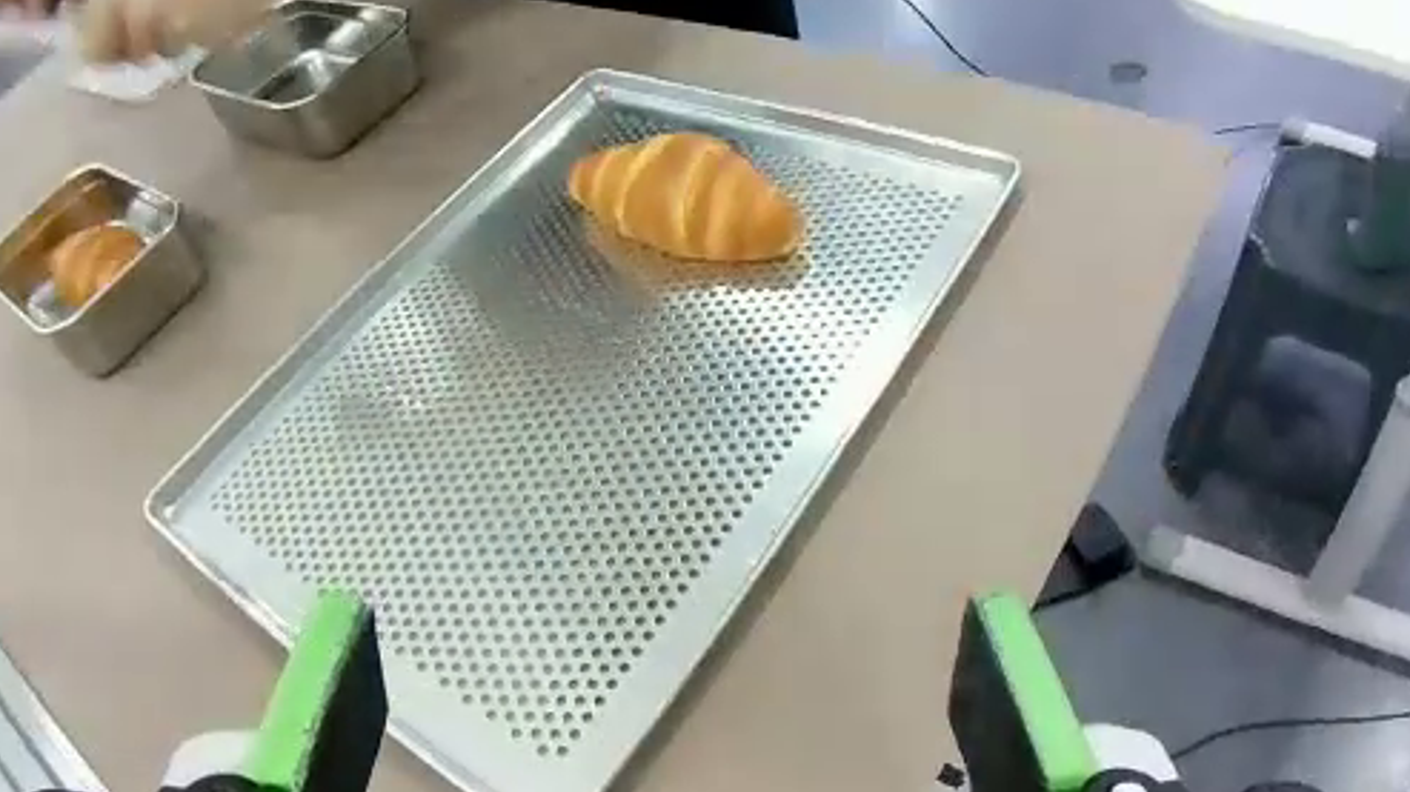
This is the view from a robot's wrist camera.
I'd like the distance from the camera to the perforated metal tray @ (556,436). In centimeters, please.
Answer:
48.5 centimeters
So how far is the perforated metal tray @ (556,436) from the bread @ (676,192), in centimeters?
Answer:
13.7 centimeters
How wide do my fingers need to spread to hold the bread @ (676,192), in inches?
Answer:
2.5 inches
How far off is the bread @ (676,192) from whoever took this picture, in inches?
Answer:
20.5 inches
